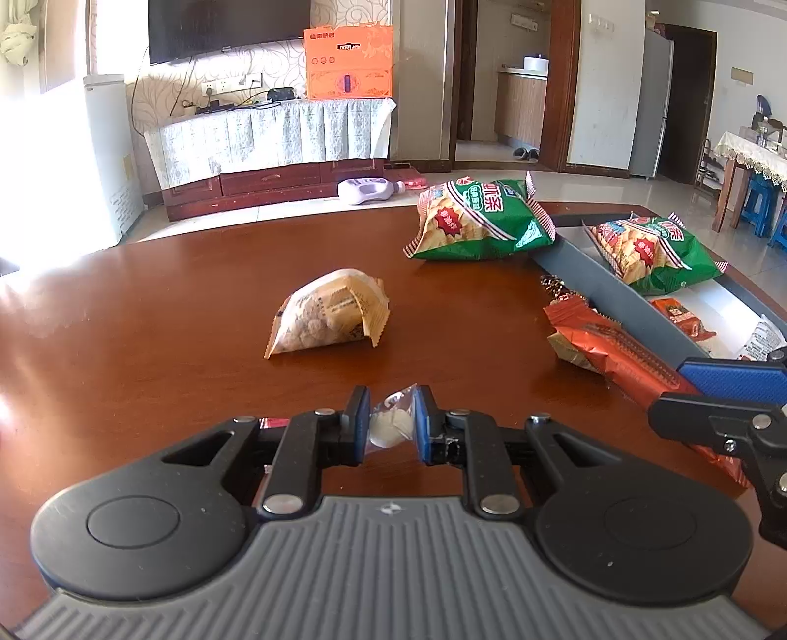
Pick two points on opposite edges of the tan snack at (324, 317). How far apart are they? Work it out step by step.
Physical size: about 4.4 cm
Opposite edges: (320, 277), (328, 344)
Size in pixels = sqrt((328 - 320)^2 + (344 - 277)^2) = 67 px
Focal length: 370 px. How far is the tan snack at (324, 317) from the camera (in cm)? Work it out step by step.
Distance from the camera = focal length * physical size / size in pixels = 370 * 4.4 / 67 = 24.3 cm
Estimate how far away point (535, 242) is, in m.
0.306
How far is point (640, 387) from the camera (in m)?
0.120
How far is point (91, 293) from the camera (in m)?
0.300
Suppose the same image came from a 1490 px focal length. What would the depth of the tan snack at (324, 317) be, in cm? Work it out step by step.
Distance from the camera = focal length * physical size / size in pixels = 1490 * 4.4 / 67 = 97.9 cm
